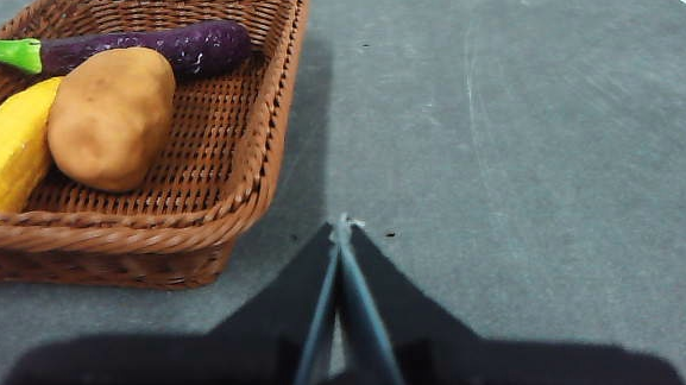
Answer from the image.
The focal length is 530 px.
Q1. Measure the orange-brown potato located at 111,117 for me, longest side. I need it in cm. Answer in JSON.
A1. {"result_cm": 8.2}

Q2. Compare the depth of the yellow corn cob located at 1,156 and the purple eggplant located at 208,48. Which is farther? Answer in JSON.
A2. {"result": "purple eggplant"}

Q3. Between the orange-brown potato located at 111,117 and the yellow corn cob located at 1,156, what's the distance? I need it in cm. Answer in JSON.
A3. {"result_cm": 5.1}

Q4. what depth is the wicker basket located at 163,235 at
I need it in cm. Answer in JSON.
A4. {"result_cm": 20.6}

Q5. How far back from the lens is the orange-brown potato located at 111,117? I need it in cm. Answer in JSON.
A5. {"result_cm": 26.8}

